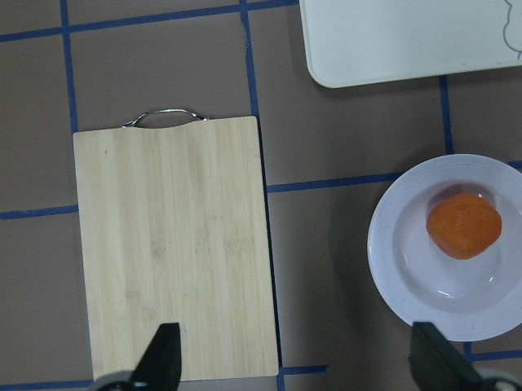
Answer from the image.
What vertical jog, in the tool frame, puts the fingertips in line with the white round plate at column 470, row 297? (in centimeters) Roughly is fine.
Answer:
10 centimeters down
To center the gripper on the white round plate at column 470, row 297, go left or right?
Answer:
right
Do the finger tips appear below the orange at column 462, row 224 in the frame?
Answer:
yep
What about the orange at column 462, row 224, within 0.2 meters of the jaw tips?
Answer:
nope
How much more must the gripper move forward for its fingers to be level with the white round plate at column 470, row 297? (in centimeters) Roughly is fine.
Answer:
~30 centimeters
